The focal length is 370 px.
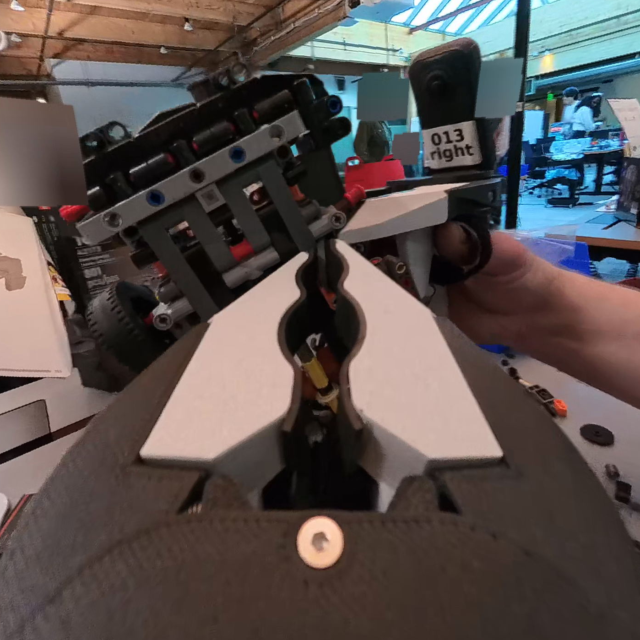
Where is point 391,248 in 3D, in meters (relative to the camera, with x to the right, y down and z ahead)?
(0.036, -0.037, 0.181)

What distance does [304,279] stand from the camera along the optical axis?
0.12 meters

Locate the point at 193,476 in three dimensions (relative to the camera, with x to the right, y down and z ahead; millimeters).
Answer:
(-21, 25, 64)

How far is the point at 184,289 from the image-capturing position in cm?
13.8

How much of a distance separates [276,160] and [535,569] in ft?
0.43

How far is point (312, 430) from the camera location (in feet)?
0.51

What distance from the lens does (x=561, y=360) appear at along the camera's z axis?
0.26 meters

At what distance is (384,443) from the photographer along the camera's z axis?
69 mm

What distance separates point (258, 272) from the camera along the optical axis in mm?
143

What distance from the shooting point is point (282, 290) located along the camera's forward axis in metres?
0.10

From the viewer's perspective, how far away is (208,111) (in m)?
0.12

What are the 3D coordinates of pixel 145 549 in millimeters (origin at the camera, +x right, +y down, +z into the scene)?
(-23, 30, 52)

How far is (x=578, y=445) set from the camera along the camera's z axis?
324 mm
